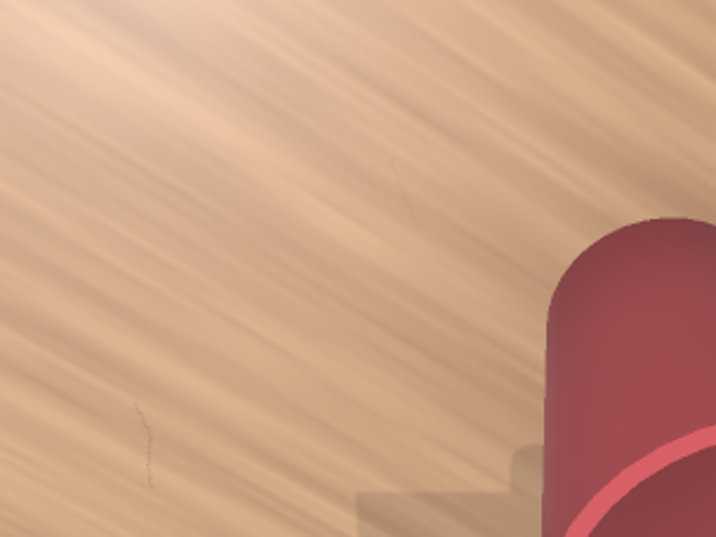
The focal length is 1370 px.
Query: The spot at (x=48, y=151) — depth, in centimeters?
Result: It's roughly 25.5 centimeters from the lens.
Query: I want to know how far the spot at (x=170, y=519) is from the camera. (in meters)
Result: Roughly 0.290 meters.
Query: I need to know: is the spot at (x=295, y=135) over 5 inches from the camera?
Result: yes
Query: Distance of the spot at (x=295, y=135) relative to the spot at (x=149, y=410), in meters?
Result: About 0.067 meters apart.
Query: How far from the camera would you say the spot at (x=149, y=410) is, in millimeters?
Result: I'd say 279 millimeters.
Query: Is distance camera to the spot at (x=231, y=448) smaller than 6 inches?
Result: no
